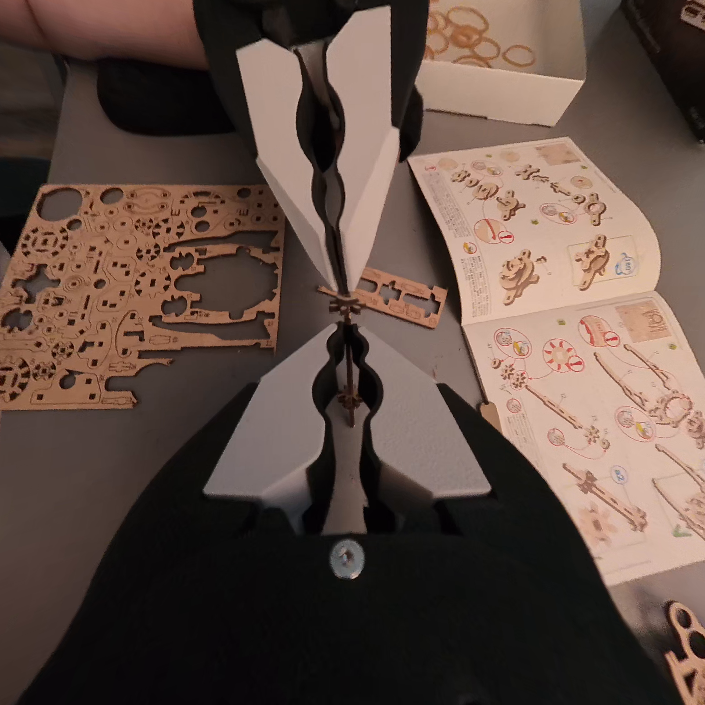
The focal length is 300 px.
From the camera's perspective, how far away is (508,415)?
0.178 meters

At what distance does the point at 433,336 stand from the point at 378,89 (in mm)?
128

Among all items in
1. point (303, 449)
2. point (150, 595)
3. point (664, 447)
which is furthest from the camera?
point (664, 447)

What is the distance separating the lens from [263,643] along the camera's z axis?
41 mm

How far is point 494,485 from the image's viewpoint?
0.066m

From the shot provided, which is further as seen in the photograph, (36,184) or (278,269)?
(36,184)

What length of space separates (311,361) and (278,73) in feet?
0.382

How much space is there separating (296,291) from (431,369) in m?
0.104

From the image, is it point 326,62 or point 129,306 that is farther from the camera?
point 129,306

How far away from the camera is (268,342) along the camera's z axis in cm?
18.4

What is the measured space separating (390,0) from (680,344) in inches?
9.87

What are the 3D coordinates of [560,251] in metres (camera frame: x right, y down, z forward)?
(0.138, -0.067, 0.196)

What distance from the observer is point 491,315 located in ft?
0.642

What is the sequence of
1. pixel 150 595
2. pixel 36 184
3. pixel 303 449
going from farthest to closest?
pixel 36 184 → pixel 303 449 → pixel 150 595

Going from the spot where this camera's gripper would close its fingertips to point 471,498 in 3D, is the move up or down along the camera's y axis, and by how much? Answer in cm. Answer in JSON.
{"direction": "down", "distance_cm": 4.5}

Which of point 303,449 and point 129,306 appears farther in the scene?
point 129,306

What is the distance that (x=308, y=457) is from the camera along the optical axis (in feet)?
0.235

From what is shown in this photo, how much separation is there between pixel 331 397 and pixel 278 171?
0.096 metres

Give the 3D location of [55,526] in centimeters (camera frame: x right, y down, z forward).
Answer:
(-15.7, 9.2, 15.6)

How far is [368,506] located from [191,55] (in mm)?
336

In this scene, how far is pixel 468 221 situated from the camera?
0.204m

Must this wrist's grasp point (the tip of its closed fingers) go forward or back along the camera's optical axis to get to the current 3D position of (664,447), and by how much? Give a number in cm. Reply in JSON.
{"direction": "forward", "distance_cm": 2.2}

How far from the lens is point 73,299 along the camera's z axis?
0.630ft

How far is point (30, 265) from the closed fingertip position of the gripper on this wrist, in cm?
22.3

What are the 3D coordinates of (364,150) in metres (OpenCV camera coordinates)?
(0.005, -0.079, 0.116)

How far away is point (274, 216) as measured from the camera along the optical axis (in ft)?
0.707

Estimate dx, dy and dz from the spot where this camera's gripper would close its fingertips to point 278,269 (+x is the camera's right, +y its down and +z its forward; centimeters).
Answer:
(-4.8, -4.3, 4.8)
